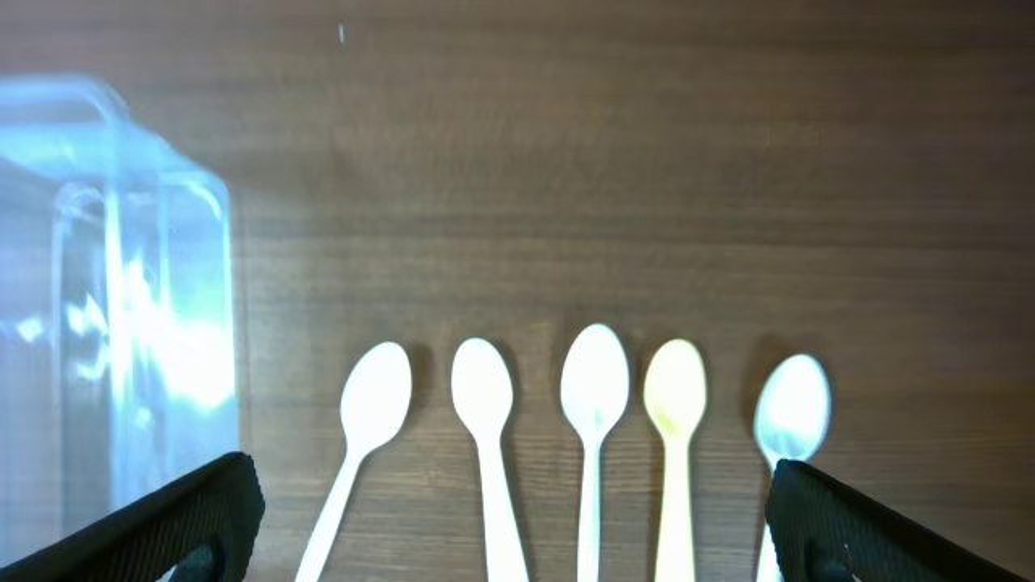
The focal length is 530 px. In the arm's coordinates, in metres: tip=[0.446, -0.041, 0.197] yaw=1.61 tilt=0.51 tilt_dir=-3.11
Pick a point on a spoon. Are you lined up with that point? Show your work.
Spoon: pixel (379, 387)
Going straight down, the gripper lands at: (514, 380)
Error right in the image ≈ -0.075 m
Error up in the image ≈ -0.003 m
Image right, in the arm's axes = (cos(yaw), sin(yaw)) = (cos(1.61), sin(1.61)) = (-0.039, 0.999)
Image up, in the arm's axes = (-sin(yaw), cos(yaw)) = (-0.999, -0.039)
Move = error right × image right + error up × image up = -0.075 × (-0.039, 0.999) + (-0.003) × (-0.999, -0.039) = (0.006, -0.075) m
Target = tip + move = (0.446, -0.041) + (0.006, -0.075) = (0.452, -0.116) m
Distance to move = √(0.006² + (-0.075)²) = 0.075 m
Lined up (within 0.02 m)? 0.075 ≥ 0.02, so no
